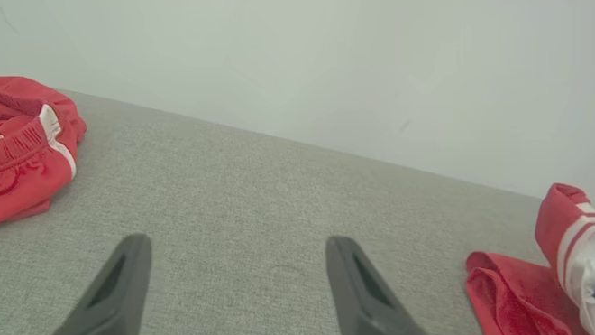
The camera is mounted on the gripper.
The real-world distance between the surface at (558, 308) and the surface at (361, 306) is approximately 0.246 meters.
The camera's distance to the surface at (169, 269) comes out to 0.235 meters.
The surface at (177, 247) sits 0.253 meters from the camera.
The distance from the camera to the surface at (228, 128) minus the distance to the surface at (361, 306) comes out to 0.369 meters.
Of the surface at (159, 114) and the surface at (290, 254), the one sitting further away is the surface at (159, 114).
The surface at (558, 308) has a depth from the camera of 0.275 meters.
